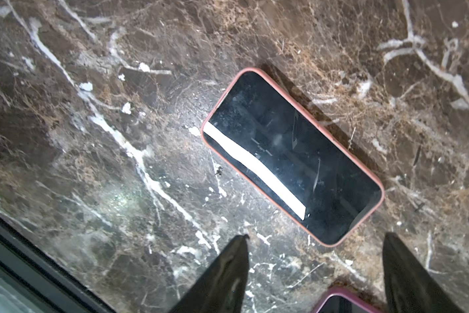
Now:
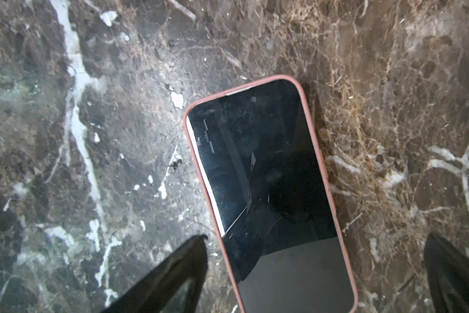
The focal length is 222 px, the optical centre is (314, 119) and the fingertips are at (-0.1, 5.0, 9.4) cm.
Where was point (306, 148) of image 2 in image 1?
[287, 108]
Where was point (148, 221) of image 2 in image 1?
[226, 215]
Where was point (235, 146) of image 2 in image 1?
[243, 136]
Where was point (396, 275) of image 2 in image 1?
[405, 154]
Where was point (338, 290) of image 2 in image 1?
[366, 188]
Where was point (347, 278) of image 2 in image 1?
[368, 178]
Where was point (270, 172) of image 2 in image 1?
[274, 138]
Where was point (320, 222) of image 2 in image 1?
[327, 150]
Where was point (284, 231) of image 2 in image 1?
[306, 170]
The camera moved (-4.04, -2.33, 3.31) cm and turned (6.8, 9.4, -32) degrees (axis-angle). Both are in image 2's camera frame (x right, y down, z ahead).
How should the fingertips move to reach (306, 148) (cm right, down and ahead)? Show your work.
In image 1: (287, 108)
Lens distortion: small
With the camera's turn undone = (287, 108) rotated by (-6.8, -9.4, 32) degrees = (254, 110)
Shift in x = 254 - 306 = -52 px
Pixels from centre = 254 - 314 = -60 px
Depth = (focal length · move right - pixels from centre · move ahead) / shift = (222 · (-4.04) - (-60) · 3.31) / (-52) = (-896.88 - (-198.6)) / (-52) = -698.28 / (-52) = 13.4 cm
Right of the camera ≈ -0.5 cm
Down from the camera ≈ 1.6 cm
Offset = (right, down, depth) - fingertips = (-0.5, 1.6, 13.4) - (-0.1, 5.0, 9.4) = (-0.4, -3.4, 4.0) cm
Would the fingertips close on that exact spot? no
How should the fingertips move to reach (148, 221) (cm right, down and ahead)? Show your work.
In image 1: (226, 215)
Lens distortion: small
With the camera's turn undone = (226, 215) rotated by (-6.8, -9.4, 32) degrees = (123, 175)
Shift in y = 175 - 221 = -46 px
Pixels from centre = 175 - 119 = 56 px
Depth = (focal length · move down - pixels from centre · move ahead) / shift = (222 · (-2.33) - 56 · 3.31) / (-46) = (-517.26 - 185.36) / (-46) = -702.62 / (-46) = 15.3 cm
Right of the camera ≈ -11.5 cm
Down from the camera ≈ 6.6 cm
Offset = (right, down, depth) - fingertips = (-11.5, 6.6, 15.3) - (-0.1, 5.0, 9.4) = (-11.4, 1.6, 5.9) cm
Would the fingertips close on that exact spot? no
